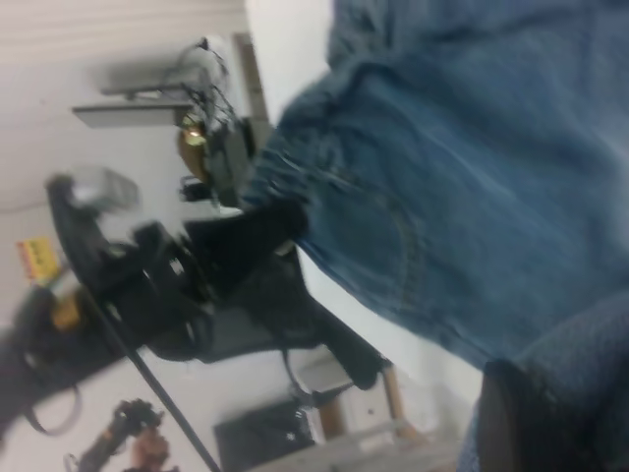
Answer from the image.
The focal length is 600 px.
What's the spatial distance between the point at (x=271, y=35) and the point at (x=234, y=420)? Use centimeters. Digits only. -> 227.8
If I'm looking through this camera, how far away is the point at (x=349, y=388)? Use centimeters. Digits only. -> 272.7
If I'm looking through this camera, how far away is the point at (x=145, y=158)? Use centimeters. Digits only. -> 249.9
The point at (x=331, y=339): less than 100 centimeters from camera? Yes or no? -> No
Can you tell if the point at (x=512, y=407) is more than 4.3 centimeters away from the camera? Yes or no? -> Yes
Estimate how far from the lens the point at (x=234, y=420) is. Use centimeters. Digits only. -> 274.2
